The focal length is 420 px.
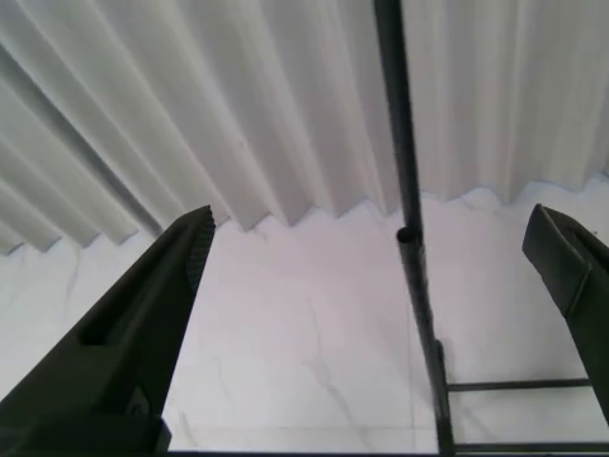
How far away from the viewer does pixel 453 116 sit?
1143 mm

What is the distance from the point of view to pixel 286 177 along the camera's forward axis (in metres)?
1.368

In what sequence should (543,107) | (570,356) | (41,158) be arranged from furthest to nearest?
(41,158), (543,107), (570,356)

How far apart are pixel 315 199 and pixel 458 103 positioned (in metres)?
0.572

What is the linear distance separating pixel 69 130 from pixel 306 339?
944mm

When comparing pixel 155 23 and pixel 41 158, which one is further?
pixel 41 158

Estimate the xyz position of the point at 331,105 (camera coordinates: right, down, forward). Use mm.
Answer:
(77, -335, 1135)

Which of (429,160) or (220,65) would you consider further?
(429,160)

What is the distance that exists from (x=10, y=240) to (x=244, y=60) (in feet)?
4.480

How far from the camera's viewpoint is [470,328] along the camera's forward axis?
1.083 m

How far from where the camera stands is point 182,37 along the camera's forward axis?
1007 mm

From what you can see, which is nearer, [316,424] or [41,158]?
[316,424]

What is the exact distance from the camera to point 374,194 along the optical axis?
1.370 meters

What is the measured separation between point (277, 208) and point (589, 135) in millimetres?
976

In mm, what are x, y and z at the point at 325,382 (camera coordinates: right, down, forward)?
(58, 412, 1098)

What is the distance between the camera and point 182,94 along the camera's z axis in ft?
3.730

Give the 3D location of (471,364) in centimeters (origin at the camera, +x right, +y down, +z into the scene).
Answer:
(42.6, 34.9, 101.9)

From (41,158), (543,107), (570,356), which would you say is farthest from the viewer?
(41,158)

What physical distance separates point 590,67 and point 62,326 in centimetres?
179.0

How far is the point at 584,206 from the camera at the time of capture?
3.998ft

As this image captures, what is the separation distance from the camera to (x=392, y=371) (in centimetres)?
106.7

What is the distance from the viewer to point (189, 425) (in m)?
1.123

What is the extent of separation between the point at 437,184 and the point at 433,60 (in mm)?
449
